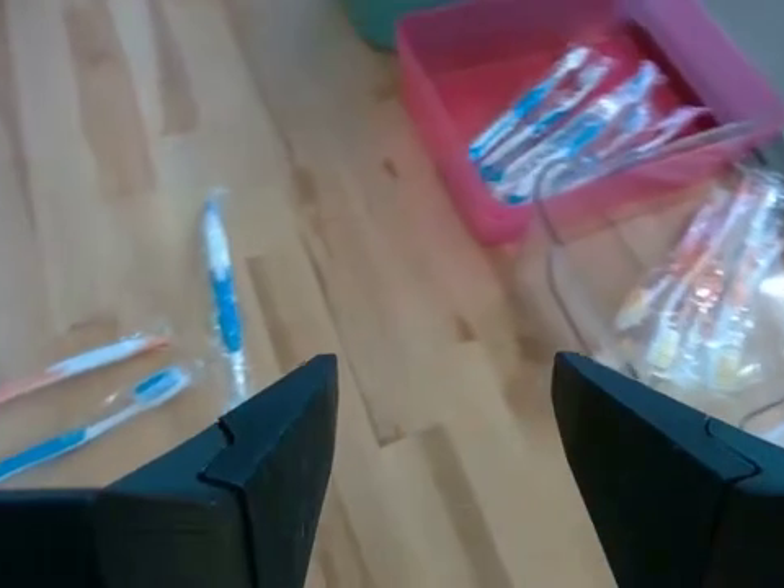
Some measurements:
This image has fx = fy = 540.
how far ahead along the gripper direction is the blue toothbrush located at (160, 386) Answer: 18.9 cm.
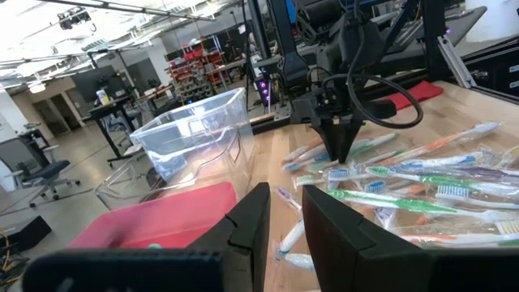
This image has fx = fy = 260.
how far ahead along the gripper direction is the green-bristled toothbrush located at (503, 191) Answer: 11.3 cm.
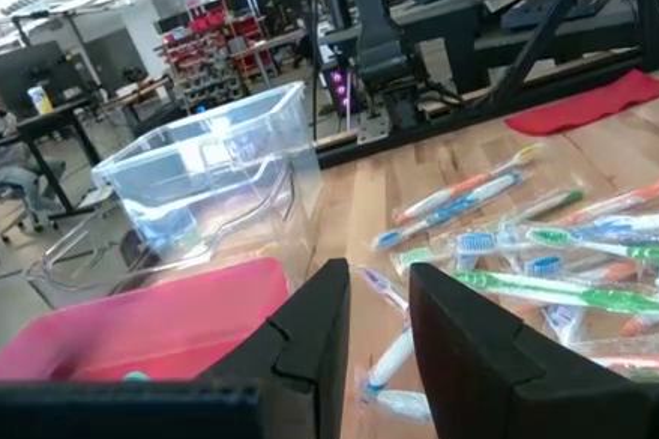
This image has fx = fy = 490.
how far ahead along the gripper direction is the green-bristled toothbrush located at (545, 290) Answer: 15.3 cm.
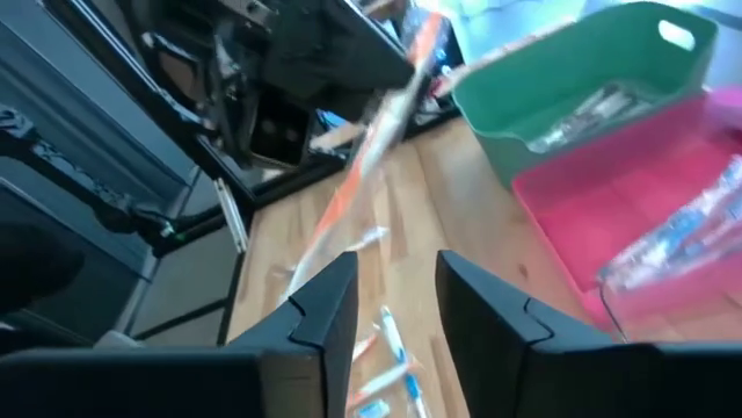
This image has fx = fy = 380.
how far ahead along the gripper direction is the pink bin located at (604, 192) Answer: 33.6 cm.
